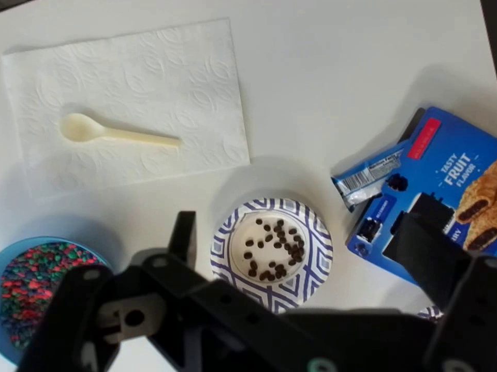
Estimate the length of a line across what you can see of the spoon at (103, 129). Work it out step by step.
Real size ≈ 14.5 cm
Edge pixels: (59, 125), (175, 137)
Apparent size = √((175 − 59)² + (137 − 125)²) = 117 px
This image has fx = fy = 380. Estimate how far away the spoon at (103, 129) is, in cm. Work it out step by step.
Distance from the camera = focal length × real size ÷ apparent size = 380 × 14.5 ÷ 117 = 47.1 cm
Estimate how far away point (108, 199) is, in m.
0.494
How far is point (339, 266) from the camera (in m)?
0.500
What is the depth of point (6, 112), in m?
0.479
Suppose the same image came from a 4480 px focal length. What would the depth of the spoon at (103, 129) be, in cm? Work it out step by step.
Distance from the camera = focal length × real size ÷ apparent size = 4480 × 14.5 ÷ 117 = 555.2 cm
